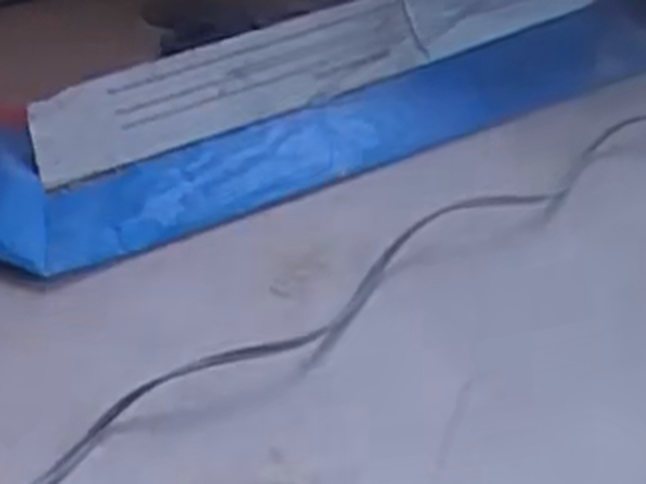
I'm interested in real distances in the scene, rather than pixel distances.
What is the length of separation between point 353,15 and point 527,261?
10.21 inches

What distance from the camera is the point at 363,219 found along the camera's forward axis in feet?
2.72

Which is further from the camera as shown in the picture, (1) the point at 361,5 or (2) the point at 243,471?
(1) the point at 361,5

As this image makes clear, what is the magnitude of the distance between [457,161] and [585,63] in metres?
0.23

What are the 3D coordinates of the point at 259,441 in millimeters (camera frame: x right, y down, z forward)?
(-38, 118, 674)

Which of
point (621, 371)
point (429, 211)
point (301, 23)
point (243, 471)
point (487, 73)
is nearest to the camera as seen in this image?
point (243, 471)

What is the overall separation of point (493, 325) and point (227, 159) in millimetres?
241

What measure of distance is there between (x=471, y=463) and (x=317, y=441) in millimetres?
93

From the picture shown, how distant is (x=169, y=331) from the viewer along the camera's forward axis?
0.74 metres

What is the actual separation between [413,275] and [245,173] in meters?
0.15

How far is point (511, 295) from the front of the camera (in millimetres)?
784

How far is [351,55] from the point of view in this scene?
0.95 metres

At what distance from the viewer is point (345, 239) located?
81.3 centimetres

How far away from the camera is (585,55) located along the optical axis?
1.03 metres

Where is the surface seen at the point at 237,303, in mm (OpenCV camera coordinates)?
(-58, 41, 761)

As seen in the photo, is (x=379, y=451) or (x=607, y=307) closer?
(x=379, y=451)

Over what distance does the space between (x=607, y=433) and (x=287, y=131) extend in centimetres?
35.7

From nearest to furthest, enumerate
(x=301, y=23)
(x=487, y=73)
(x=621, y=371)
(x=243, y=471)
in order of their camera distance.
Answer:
(x=243, y=471), (x=621, y=371), (x=301, y=23), (x=487, y=73)

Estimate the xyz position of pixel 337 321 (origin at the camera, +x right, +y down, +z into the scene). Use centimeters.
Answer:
(0.9, 5.3, 75.4)

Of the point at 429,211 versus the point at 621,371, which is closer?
the point at 621,371

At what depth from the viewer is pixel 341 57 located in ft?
3.11

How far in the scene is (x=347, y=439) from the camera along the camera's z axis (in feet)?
2.25

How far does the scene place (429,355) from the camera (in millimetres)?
742
